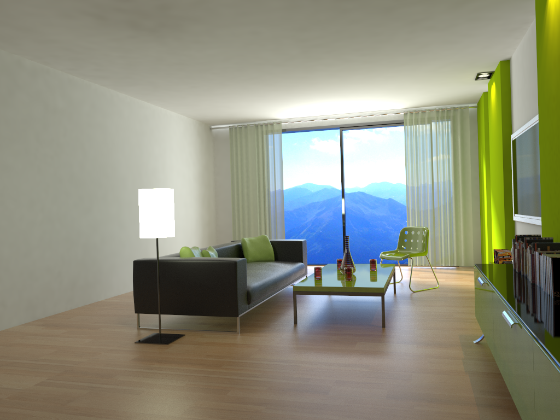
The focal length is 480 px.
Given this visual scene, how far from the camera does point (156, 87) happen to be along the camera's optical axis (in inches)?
242

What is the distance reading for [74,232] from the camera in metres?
5.47

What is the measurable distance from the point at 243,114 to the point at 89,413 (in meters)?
6.13

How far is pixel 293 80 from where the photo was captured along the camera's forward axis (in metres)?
6.01

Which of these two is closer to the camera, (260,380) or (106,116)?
(260,380)

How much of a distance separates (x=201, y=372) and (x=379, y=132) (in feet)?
40.1

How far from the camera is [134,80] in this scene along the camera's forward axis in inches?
228

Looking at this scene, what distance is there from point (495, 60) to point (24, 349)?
548 cm

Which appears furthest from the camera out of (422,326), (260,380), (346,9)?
(422,326)

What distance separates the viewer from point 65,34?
4245 mm

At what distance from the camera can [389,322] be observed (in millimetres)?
4333

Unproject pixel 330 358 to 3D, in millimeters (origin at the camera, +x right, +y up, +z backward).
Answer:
(348, -1033, -3373)

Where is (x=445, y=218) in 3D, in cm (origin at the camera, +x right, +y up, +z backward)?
(270, -14, -790)

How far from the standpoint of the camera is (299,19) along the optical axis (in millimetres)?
4076

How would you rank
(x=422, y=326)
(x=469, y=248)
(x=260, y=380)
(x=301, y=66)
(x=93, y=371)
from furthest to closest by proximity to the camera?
(x=469, y=248)
(x=301, y=66)
(x=422, y=326)
(x=93, y=371)
(x=260, y=380)

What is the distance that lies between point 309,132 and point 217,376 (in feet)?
40.0

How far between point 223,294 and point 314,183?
35.5ft

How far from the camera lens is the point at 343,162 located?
853cm

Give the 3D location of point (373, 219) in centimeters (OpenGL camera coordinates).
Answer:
(280, -27, -1446)

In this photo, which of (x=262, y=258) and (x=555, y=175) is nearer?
(x=555, y=175)

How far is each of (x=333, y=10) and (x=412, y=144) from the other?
454cm

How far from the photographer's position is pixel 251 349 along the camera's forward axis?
3.64m
